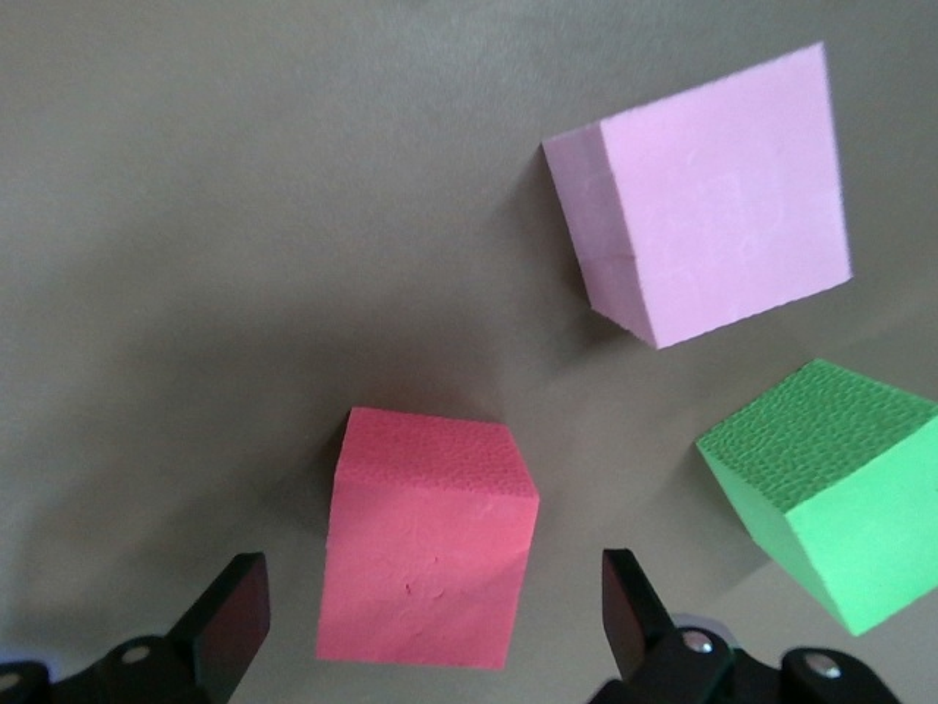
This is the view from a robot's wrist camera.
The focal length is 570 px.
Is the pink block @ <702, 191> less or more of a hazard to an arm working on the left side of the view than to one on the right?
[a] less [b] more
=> [a]
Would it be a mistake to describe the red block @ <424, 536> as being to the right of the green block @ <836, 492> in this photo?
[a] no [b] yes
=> [b]
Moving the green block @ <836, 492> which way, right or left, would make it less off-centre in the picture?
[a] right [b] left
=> [b]
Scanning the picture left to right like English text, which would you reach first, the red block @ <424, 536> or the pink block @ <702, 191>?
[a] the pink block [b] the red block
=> [b]
